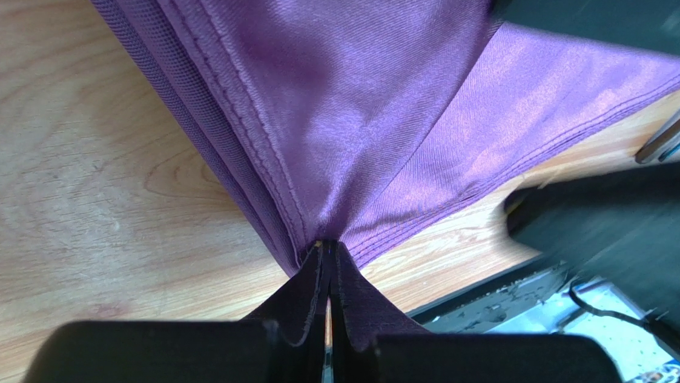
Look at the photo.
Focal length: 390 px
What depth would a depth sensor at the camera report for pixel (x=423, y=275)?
It's about 234 millimetres away.

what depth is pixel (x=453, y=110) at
Approximately 134 millimetres.

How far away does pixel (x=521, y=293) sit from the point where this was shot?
Its depth is about 398 millimetres.

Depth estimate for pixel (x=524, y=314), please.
The depth is 462 millimetres.

